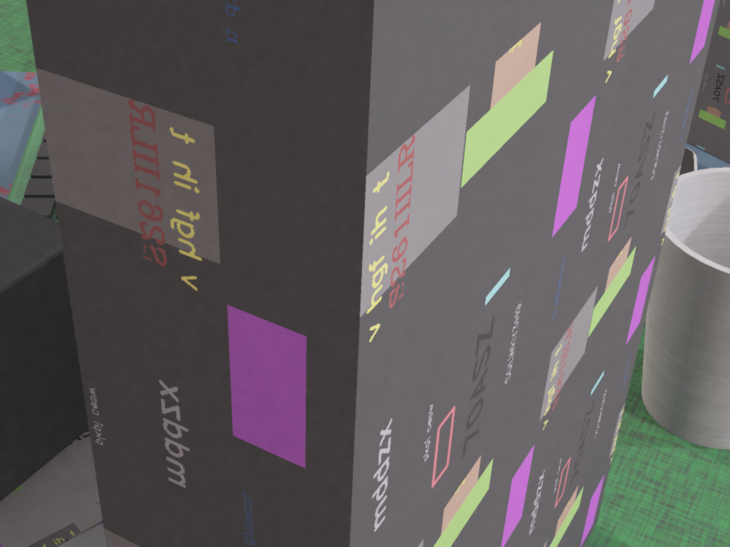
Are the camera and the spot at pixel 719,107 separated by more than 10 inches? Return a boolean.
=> true
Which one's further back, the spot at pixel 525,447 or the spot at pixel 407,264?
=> The spot at pixel 525,447 is the more distant one.
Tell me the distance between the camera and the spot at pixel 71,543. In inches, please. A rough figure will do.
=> Close to 15 inches.
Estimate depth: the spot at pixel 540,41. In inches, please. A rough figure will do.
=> I'd estimate 7 inches.
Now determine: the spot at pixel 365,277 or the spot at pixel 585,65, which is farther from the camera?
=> The spot at pixel 585,65 lies farther out.
